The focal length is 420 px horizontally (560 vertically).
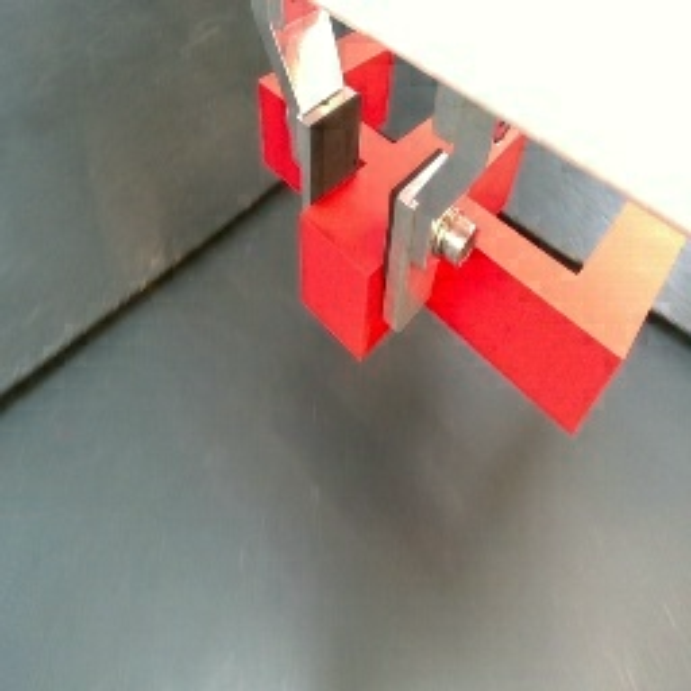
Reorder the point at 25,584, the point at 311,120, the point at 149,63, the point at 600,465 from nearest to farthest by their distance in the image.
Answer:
1. the point at 311,120
2. the point at 25,584
3. the point at 600,465
4. the point at 149,63

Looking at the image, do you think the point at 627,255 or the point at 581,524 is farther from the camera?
the point at 581,524

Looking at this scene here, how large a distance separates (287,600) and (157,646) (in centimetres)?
4.9

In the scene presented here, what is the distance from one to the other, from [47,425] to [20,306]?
45 millimetres

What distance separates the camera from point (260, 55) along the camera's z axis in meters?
0.27

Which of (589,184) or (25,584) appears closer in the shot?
(25,584)

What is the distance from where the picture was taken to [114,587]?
0.17 m

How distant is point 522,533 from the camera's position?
179 millimetres

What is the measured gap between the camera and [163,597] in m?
0.16

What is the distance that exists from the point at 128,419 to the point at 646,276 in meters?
0.21

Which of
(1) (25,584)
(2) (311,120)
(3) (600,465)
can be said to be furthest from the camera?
(3) (600,465)

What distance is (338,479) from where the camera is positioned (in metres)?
0.19

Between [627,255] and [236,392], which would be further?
[236,392]

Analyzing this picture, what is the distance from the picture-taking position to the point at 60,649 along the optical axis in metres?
0.15

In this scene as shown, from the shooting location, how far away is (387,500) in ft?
0.61

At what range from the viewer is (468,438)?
20.0 centimetres

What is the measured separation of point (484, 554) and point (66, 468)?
7.28 inches

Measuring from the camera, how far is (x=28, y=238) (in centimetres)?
20.1

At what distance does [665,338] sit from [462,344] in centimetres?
11.6

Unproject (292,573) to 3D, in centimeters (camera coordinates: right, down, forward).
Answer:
(-1.8, 6.8, 16.9)

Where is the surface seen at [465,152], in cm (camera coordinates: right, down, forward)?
(3.1, -3.5, 10.1)

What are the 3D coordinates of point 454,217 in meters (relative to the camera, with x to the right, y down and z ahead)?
(0.033, -0.028, 0.120)

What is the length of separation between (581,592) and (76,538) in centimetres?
20.7
